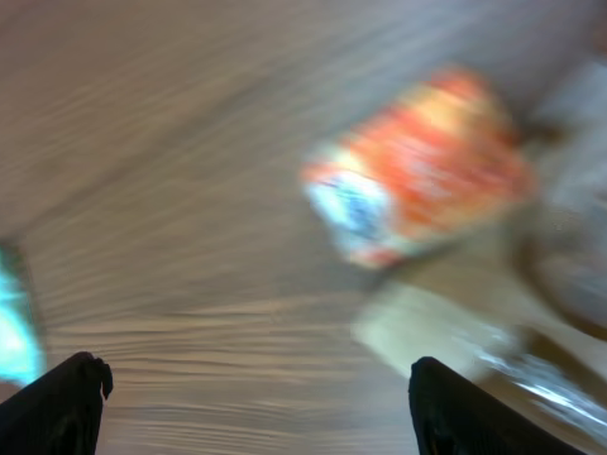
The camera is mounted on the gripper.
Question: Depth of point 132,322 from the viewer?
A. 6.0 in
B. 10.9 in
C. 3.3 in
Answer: B. 10.9 in

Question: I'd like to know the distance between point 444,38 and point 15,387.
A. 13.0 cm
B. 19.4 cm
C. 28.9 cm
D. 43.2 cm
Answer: D. 43.2 cm

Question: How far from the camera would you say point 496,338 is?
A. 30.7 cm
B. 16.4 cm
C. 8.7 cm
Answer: B. 16.4 cm

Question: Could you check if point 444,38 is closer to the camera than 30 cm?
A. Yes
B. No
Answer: A. Yes

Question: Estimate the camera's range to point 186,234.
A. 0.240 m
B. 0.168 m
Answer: A. 0.240 m

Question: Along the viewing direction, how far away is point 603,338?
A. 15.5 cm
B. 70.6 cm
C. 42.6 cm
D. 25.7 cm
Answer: A. 15.5 cm

